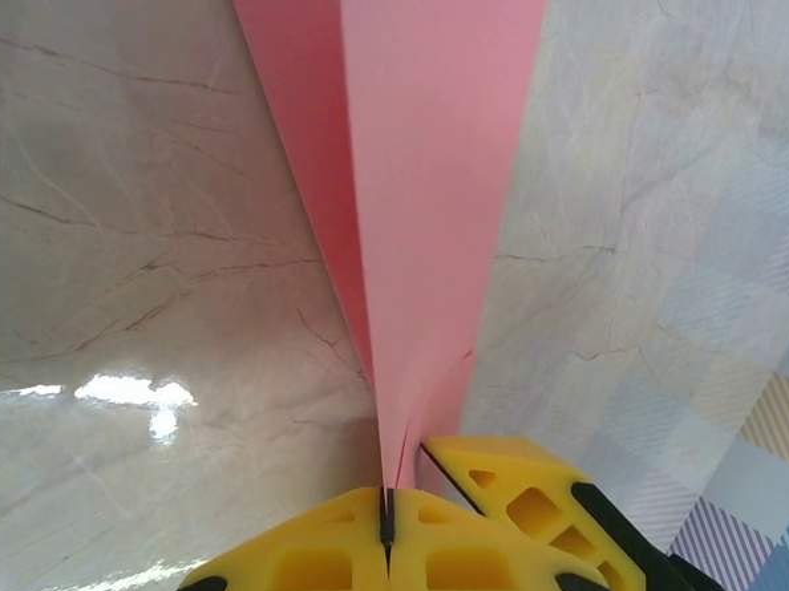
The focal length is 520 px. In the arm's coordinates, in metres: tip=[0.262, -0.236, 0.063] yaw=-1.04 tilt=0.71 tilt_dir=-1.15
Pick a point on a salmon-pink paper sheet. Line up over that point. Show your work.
Salmon-pink paper sheet: pixel (396, 98)
Spot straight below the gripper: (260, 395)
Error right in the image ≈ 0.037 m
Error up in the image ≈ 0.062 m
Image right, in the arm's axes = (cos(yaw), sin(yaw)) = (cos(-1.04), sin(-1.04)) = (0.506, -0.862)
Image up, in the arm's axes = (-sin(yaw), cos(yaw)) = (0.862, 0.506)
Move = error right × image right + error up × image up = 0.037 × (0.506, -0.862) + 0.062 × (0.862, 0.506) = (0.072, -0.001) m
Goal = tip + move = (0.262, -0.236) + (0.072, -0.001) = (0.334, -0.237) m
Length of the move = √(0.072² + (-0.001)²) = 0.072 m
Already lined up (within 0.02 m)? 0.072 ≥ 0.02, so no
